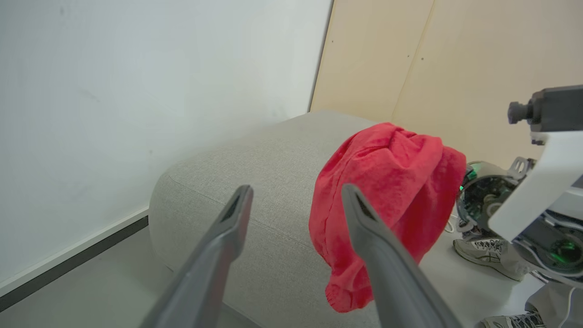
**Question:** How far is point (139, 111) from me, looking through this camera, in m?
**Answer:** The depth is 0.583 metres.

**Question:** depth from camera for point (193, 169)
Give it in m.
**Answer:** Depth: 0.475 metres.

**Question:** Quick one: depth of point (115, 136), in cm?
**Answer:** The depth is 55.0 centimetres.

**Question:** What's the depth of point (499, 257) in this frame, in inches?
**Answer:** Roughly 31.7 inches.

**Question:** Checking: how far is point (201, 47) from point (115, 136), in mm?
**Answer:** I'd say 370 millimetres.

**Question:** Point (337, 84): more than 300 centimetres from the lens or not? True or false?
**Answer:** False

